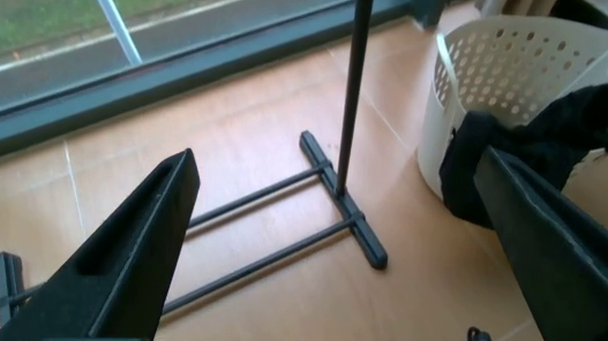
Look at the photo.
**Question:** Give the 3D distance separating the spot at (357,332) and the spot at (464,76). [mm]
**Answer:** Somewhere around 630 millimetres.

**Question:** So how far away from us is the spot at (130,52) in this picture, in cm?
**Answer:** It's 98.7 centimetres away.

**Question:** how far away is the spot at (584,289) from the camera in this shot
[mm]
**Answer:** Somewhere near 134 millimetres.

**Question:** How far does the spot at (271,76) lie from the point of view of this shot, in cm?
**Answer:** 108.0 centimetres, roughly.

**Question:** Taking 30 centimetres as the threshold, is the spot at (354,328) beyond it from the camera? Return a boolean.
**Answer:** true

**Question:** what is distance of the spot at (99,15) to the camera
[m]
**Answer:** It's about 0.896 metres away.

